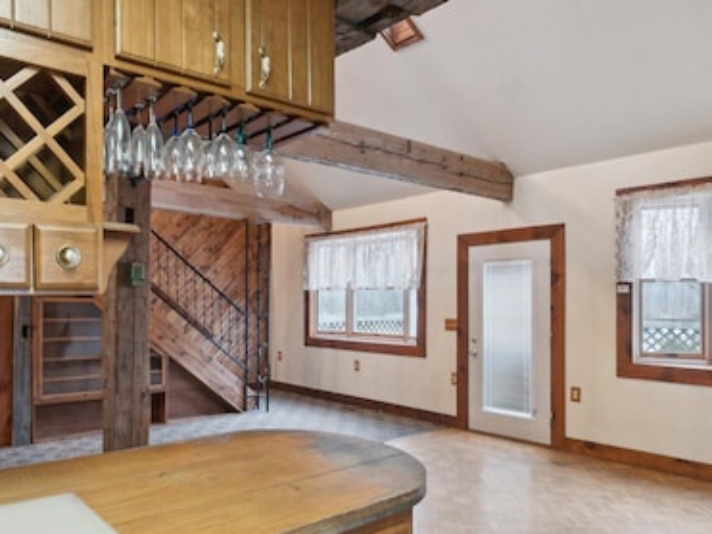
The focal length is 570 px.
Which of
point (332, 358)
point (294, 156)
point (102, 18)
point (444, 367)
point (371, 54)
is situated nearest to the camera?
point (102, 18)

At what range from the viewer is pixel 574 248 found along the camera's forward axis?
5.16m

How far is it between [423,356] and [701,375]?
2.47 meters

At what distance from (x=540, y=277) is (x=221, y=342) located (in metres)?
4.18

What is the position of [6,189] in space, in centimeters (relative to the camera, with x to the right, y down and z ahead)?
(-89, -20, 135)

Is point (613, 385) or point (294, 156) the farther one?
point (613, 385)

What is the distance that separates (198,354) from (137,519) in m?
5.08

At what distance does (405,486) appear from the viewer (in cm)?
144

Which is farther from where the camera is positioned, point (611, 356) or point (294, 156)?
point (611, 356)

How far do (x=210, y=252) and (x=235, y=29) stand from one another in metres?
6.31

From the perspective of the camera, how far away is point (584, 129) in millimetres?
4786

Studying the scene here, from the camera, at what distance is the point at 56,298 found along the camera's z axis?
4795 mm

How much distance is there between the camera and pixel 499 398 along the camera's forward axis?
18.2 feet

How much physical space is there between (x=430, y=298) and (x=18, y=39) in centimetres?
525

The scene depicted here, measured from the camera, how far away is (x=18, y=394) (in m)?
4.65

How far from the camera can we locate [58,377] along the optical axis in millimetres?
4931

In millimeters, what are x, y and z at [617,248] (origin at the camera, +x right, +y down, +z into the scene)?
(2036, -129, 4872)

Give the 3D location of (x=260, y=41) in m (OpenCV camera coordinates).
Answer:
(-0.29, -0.65, 1.66)

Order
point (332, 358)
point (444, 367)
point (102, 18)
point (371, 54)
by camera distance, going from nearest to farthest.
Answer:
point (102, 18) < point (371, 54) < point (444, 367) < point (332, 358)

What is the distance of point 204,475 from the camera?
143 centimetres

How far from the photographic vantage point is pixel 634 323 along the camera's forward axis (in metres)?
4.83

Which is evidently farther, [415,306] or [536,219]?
[415,306]

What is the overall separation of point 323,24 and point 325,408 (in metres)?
5.43
